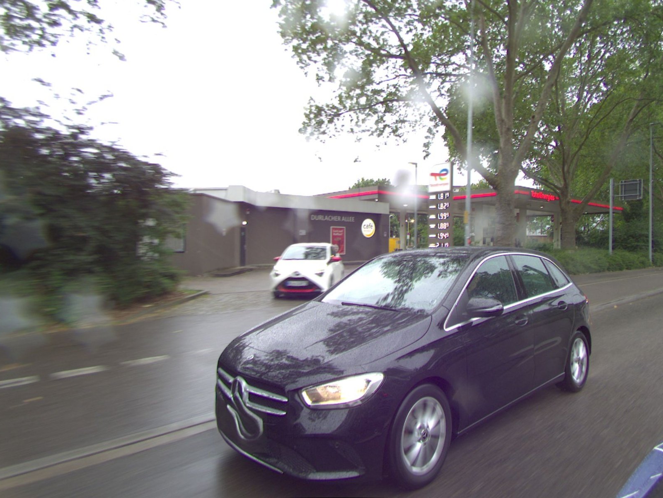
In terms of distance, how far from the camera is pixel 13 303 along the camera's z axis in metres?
6.59

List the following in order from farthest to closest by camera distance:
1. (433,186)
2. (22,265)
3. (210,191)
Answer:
(210,191) > (433,186) > (22,265)

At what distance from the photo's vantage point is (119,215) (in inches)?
368

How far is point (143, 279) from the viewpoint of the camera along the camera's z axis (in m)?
8.68

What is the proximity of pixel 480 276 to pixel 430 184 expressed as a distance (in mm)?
12246

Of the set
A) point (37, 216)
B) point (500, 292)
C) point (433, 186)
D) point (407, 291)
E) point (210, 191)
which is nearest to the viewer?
point (500, 292)

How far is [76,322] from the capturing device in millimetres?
7173

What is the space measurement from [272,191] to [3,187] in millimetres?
18721

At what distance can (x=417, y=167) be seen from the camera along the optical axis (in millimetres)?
18245

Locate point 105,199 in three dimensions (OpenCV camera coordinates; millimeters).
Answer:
(-4673, -976, 8550)

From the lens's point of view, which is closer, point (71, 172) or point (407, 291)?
point (407, 291)

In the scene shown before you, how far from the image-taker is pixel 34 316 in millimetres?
6982

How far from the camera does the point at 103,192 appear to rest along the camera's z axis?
28.9 feet

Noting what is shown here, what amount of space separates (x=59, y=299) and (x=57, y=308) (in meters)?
0.22

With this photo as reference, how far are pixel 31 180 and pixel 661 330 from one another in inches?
459

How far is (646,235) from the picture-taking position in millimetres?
33032

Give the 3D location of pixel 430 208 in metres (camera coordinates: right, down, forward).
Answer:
(3.74, -1.47, 15.44)

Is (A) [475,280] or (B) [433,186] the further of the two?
(B) [433,186]

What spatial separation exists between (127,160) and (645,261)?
1265 inches

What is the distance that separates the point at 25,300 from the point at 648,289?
56.3ft

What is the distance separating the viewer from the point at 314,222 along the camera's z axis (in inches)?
1053

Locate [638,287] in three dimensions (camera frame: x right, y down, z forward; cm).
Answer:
(1057, 129, 1402)

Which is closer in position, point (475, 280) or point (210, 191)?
point (475, 280)
